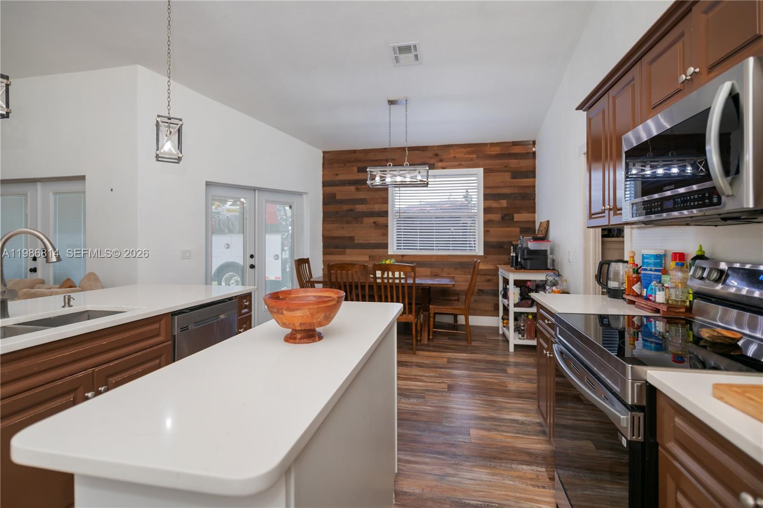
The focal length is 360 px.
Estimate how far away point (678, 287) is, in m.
1.658
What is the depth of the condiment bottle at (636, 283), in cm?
197.1
